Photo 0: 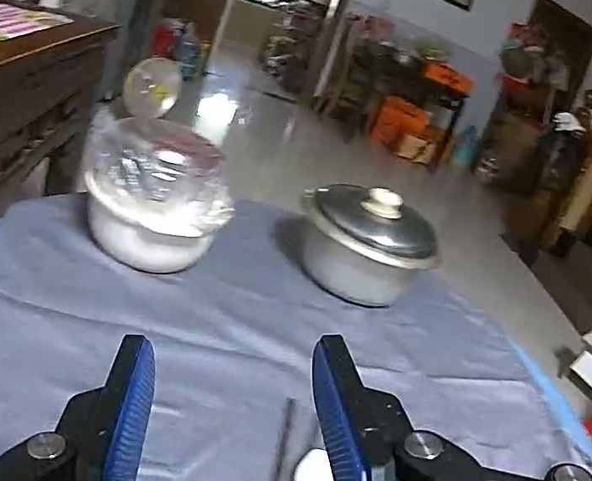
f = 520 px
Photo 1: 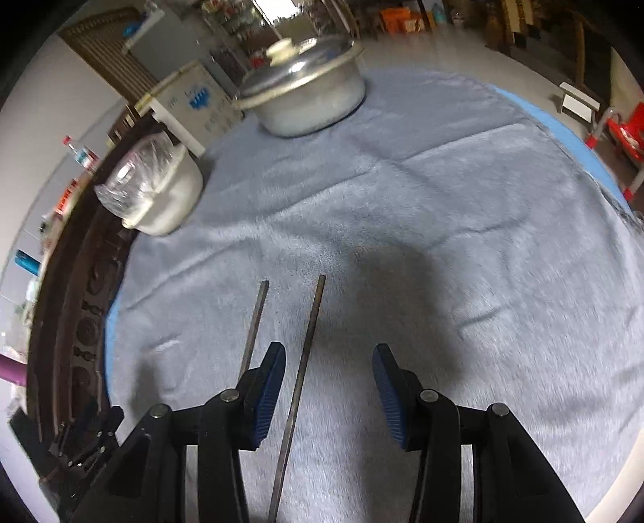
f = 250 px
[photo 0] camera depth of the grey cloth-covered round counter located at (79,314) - 0.50 m
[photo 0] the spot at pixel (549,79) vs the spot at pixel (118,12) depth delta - 2.41 m
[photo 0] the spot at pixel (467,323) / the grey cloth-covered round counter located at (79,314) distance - 0.59 m
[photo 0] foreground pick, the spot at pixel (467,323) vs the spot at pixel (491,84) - the spot at pixel (467,323)
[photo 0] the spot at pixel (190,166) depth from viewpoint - 0.57 m
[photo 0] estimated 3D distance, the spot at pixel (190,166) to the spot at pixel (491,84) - 5.12 m
